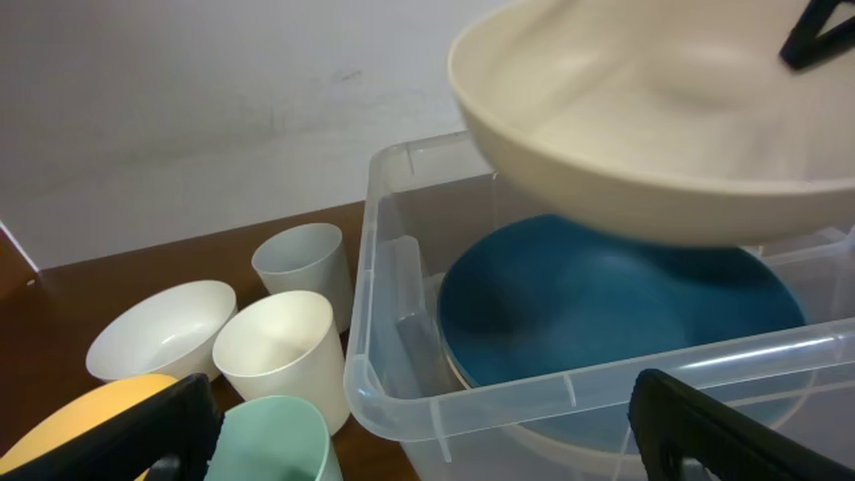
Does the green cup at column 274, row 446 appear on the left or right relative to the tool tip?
To center on the green cup at column 274, row 446, the arm must translate left.
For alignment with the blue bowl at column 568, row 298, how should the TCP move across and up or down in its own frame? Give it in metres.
The alignment correction needed for the blue bowl at column 568, row 298 in gripper coordinates is 0.104 metres to the right and 0.108 metres down.
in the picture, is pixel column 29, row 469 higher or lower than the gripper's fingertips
Pixel column 29, row 469 is lower in the picture.
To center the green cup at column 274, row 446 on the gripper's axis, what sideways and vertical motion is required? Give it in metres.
Aligning the claw with the green cup at column 274, row 446 in the gripper's frame takes 0.083 metres to the left and 0.130 metres down.
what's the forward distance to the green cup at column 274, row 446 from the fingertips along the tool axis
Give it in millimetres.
In the pointing direction, the distance still to close between the jaws and the green cup at column 274, row 446 is 89 millimetres.
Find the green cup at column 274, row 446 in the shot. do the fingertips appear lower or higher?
In the shot, the fingertips appear higher than the green cup at column 274, row 446.
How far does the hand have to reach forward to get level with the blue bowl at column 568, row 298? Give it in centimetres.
The approach-axis offset between the TCP and the blue bowl at column 568, row 298 is 20.1 centimetres.
